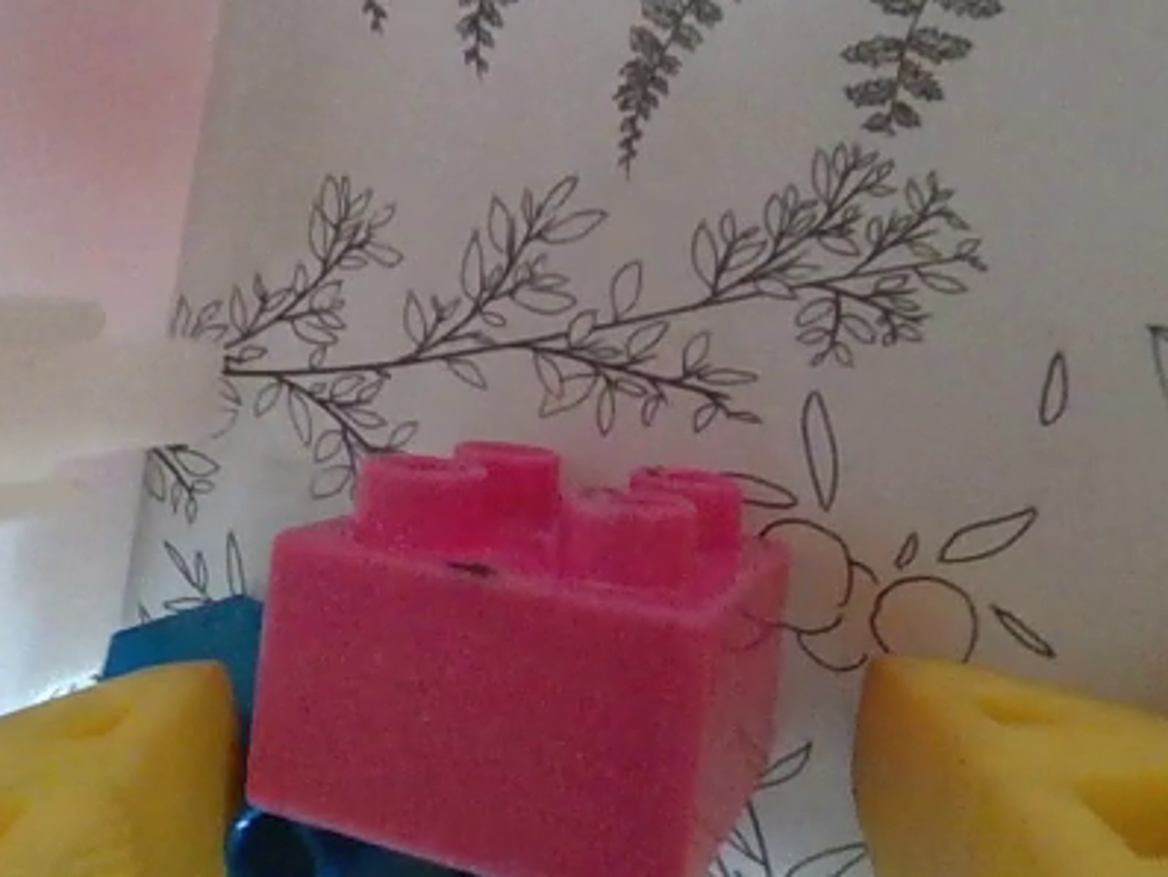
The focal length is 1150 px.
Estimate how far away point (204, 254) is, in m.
0.12
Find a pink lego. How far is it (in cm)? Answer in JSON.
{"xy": [519, 690], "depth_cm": 7.4}
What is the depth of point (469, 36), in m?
0.11
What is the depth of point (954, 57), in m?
0.10
